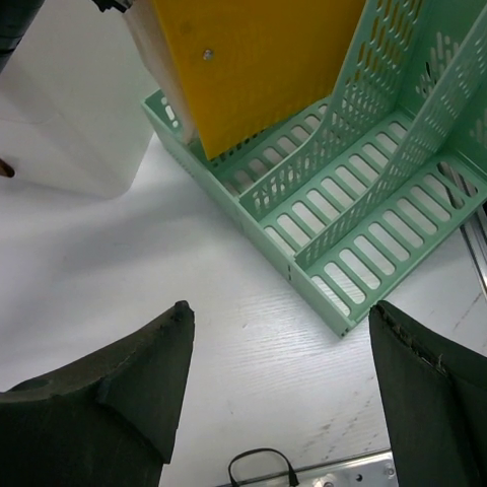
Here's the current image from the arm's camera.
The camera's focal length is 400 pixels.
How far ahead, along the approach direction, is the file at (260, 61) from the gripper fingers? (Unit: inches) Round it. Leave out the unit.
9
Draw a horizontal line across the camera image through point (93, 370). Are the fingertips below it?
no
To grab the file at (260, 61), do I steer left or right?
left
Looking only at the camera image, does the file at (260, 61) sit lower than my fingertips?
no
